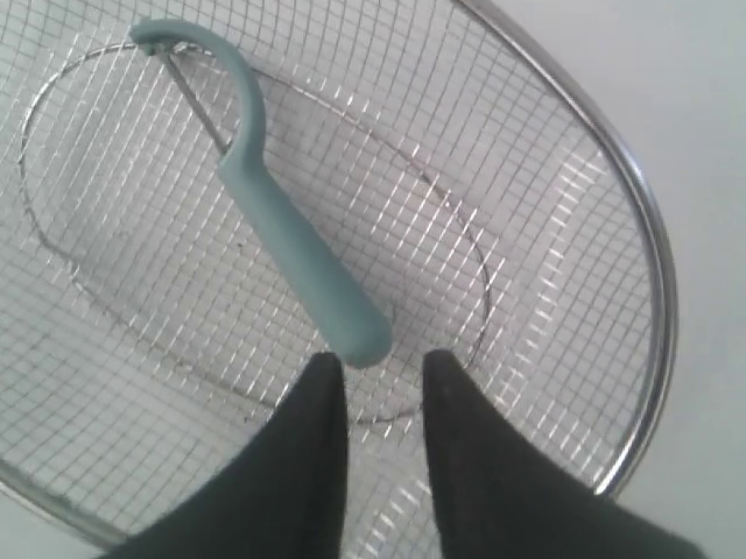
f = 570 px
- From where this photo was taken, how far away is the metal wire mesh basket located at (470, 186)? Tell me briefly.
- 22.9 cm from the camera.
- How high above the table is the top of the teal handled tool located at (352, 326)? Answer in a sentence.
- Its top is 2.7 cm up.
